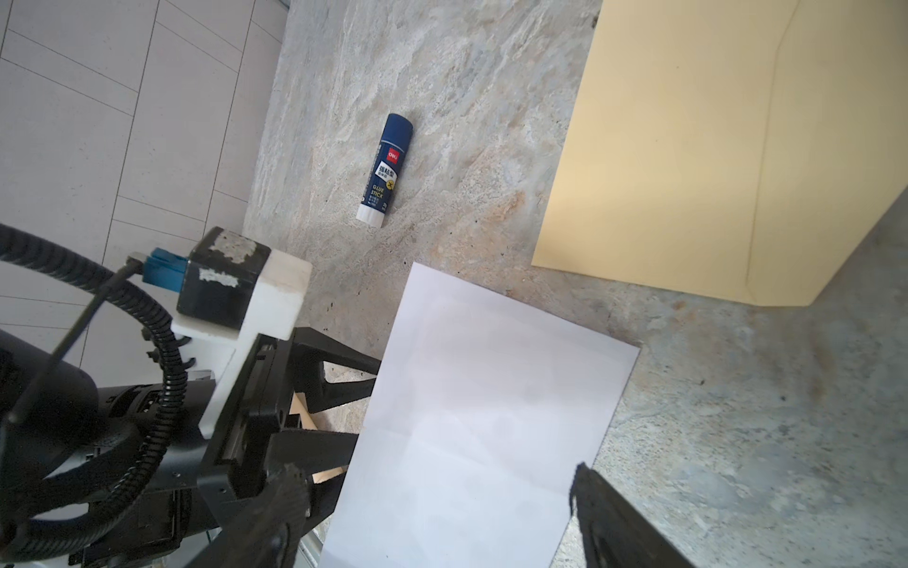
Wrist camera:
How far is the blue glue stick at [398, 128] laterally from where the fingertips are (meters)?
0.033 m to the left
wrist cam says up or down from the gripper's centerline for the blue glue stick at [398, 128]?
up
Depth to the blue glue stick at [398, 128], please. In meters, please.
0.297 m
